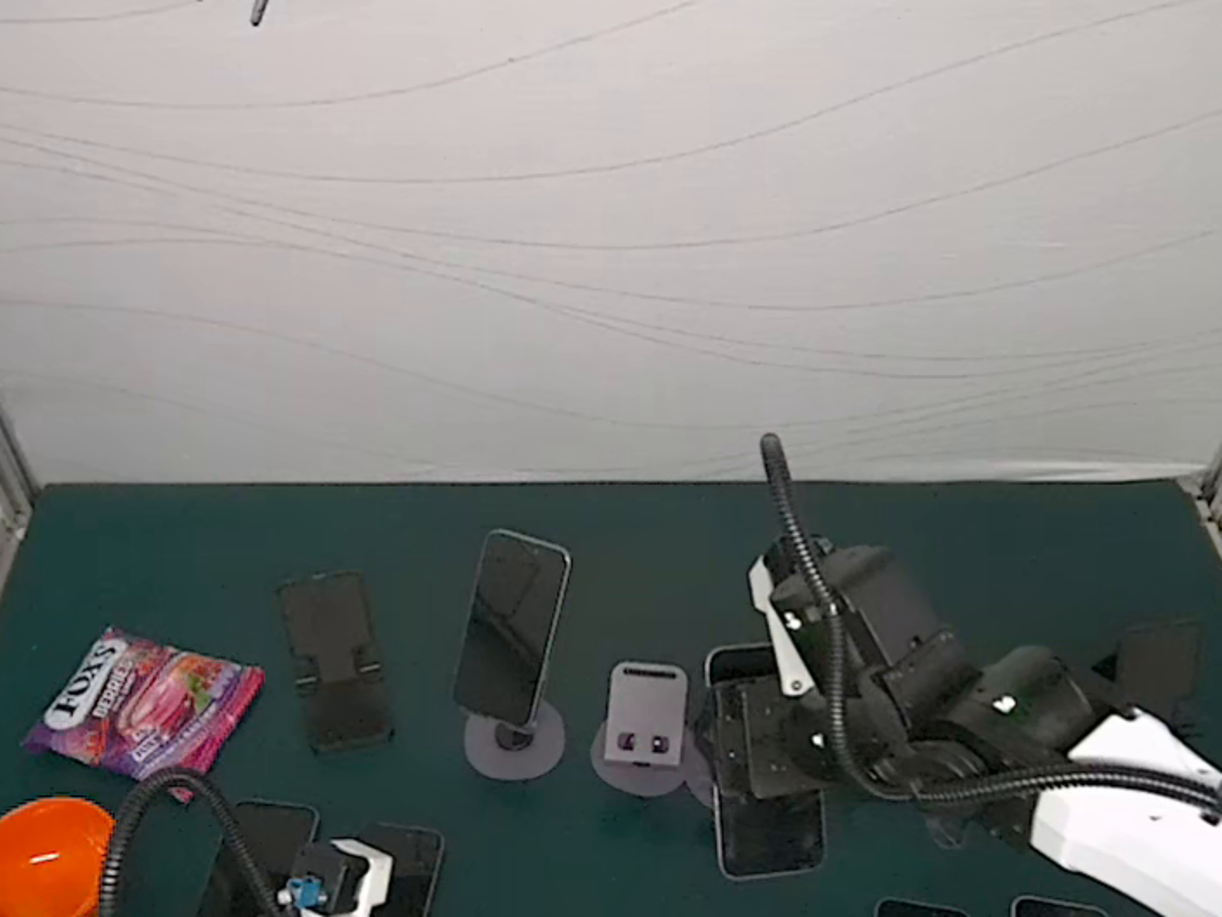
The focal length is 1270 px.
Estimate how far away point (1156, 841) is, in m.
0.512
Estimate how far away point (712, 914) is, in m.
0.948
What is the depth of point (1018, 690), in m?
0.575
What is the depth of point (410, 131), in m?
0.976
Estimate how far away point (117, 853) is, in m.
0.539
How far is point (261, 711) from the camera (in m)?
1.084
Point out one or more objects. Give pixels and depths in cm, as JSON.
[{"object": "black folding phone stand", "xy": [330, 620], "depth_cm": 102.2}, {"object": "grey round stand base", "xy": [502, 747], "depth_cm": 105.4}]
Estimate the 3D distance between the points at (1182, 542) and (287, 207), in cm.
88.9
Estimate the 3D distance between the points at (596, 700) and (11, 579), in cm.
59.1
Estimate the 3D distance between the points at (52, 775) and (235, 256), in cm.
45.3
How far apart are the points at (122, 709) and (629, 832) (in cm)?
42.9
